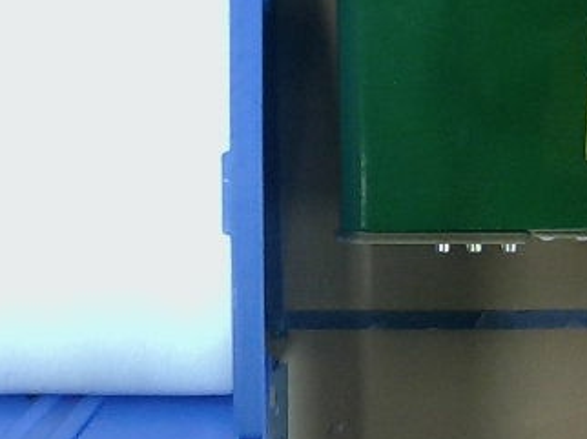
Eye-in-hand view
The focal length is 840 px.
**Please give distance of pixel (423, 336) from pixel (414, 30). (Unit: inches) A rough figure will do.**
Straight line: 6 inches.

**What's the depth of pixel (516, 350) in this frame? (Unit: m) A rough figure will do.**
Roughly 0.44 meters from the viewpoint.

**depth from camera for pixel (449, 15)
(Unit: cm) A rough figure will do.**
The depth is 36 centimeters.

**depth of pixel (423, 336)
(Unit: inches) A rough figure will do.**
The depth is 17 inches.

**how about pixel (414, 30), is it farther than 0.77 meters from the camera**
no

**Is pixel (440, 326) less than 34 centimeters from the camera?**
no

